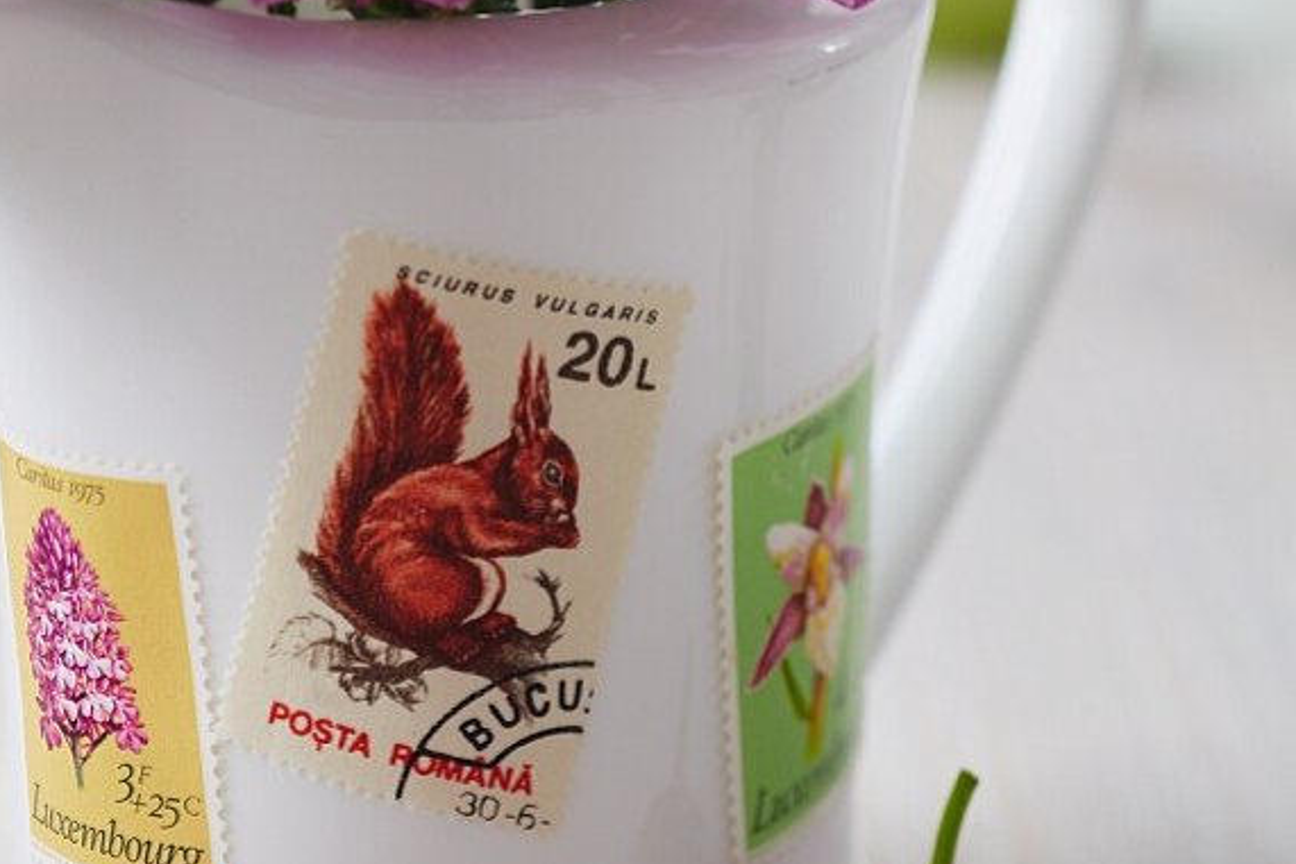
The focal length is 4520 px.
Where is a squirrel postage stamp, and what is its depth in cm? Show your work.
Location: (455, 529)
Edges: (384, 797), (520, 268)
Apparent span = √((520 - 384)² + (797 - 268)²) = 546 px
Physical span ≈ 4.7 cm
Depth = focal length × physical span / apparent span = 4520 × 4.7 / 546 = 38.9 cm
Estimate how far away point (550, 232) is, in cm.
38.3
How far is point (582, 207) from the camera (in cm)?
38.4
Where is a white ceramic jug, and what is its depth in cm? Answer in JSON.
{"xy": [593, 515], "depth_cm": 38.8}
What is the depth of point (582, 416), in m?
0.39
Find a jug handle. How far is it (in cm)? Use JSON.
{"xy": [1015, 148], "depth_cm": 45.8}
